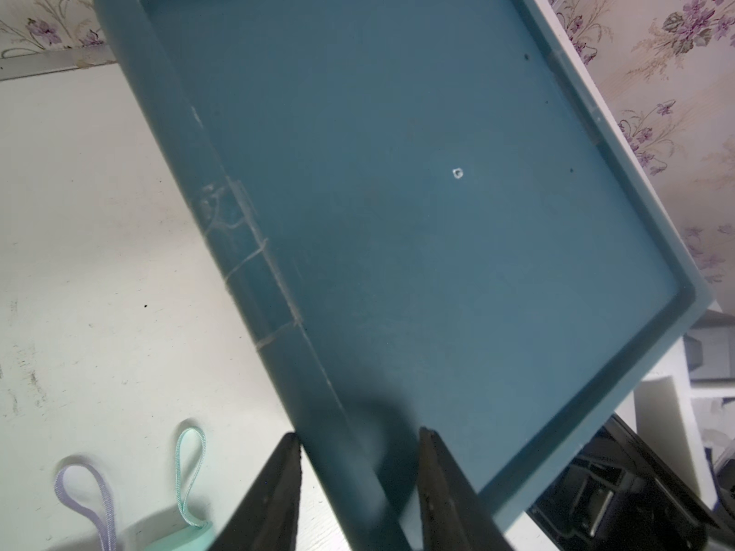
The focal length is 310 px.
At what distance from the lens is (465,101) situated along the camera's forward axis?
0.14 metres

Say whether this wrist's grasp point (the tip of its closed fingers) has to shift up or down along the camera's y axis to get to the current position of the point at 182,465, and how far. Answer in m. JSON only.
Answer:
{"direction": "down", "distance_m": 0.103}

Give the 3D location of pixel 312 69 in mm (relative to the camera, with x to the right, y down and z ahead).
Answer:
(-21, -75, 119)

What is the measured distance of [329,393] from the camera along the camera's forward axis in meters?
0.09

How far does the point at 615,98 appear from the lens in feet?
1.94

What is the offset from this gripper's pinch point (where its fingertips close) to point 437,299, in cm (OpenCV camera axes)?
(2.6, -4.1, 1.8)

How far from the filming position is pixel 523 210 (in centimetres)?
13.5

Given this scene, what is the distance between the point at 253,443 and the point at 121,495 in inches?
4.06

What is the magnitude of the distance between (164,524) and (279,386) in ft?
0.89

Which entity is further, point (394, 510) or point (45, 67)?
point (45, 67)

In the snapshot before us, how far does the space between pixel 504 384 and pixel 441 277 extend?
0.143 feet

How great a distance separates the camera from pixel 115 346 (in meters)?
0.27

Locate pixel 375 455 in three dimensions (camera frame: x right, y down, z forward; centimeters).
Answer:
(0.2, 5.2, 9.5)

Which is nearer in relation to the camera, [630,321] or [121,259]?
[630,321]

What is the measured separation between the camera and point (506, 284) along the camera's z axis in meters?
0.12

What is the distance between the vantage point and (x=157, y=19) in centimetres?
10.6

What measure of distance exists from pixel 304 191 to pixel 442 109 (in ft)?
0.24

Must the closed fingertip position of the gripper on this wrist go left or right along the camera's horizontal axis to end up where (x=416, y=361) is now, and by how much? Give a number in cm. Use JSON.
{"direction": "right", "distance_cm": 1.7}

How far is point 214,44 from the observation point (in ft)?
0.36

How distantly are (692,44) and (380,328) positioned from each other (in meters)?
0.73

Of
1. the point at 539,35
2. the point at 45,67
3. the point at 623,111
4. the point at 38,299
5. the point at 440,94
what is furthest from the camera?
the point at 623,111

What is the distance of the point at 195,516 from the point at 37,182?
312 mm

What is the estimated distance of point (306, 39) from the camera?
0.12 m

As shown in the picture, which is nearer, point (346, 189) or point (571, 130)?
point (346, 189)

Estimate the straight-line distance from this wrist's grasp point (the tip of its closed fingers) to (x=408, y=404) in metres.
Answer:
0.02

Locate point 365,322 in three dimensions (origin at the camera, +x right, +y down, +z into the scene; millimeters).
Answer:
(-1, 15, 104)

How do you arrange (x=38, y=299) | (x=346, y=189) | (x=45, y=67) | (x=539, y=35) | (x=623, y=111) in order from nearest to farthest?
(x=346, y=189) → (x=539, y=35) → (x=38, y=299) → (x=45, y=67) → (x=623, y=111)
